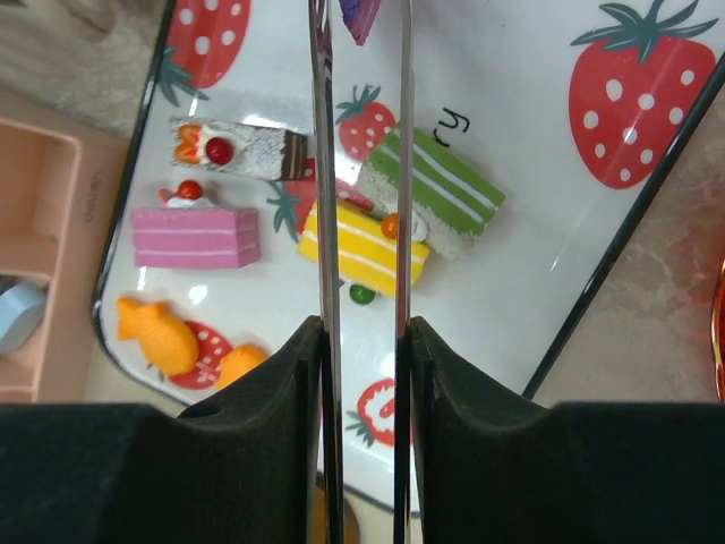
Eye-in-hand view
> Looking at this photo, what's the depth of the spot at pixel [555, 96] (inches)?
8.6 inches
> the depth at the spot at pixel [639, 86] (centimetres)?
21.1 centimetres
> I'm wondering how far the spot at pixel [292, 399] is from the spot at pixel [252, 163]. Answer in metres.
0.167 metres
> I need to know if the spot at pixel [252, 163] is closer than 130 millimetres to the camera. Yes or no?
no
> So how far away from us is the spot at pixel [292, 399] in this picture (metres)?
0.082 metres
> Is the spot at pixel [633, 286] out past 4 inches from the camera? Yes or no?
yes
